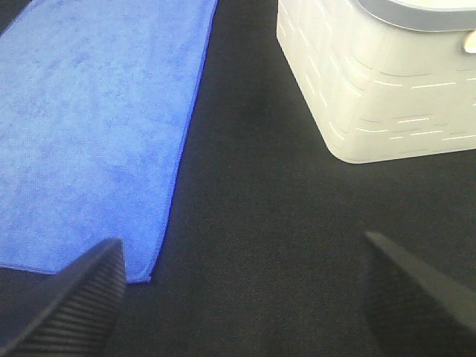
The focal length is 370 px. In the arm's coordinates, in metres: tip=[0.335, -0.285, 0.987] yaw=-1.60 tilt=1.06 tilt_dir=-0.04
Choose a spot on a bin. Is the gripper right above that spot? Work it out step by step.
Bin: pixel (371, 81)
Where the gripper would land: below the picture
Error right in the picture ≈ 0.125 m
Error up in the picture ≈ 0.219 m
Picture right, in the arm's axes = (cos(yaw), sin(yaw)) = (cos(-1.60), sin(-1.60)) = (-0.029, -1.000)
Picture up, in the arm's axes = (-sin(yaw), cos(yaw)) = (1.000, -0.029)
Move = error right · picture right + error up · picture up = 0.125 · (-0.029, -1.000) + 0.219 · (1.000, -0.029) = (0.215, -0.131) m
Target = tip + move = (0.335, -0.285) + (0.215, -0.131) = (0.550, -0.416) m
Distance to move = √(0.215² + (-0.131)²) = 0.252 m
Lined up (within 0.02 m)? 0.252 ≥ 0.02, so no
